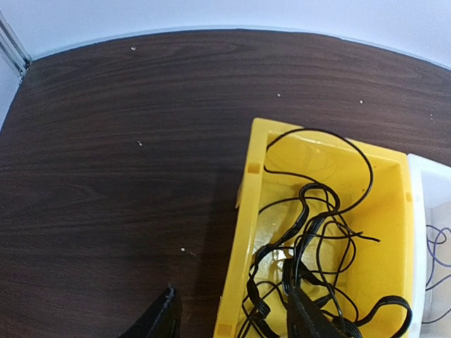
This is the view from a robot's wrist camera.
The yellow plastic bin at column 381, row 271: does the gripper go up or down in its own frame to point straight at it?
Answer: down
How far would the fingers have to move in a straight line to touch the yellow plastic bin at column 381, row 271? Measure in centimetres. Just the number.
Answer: 11.4
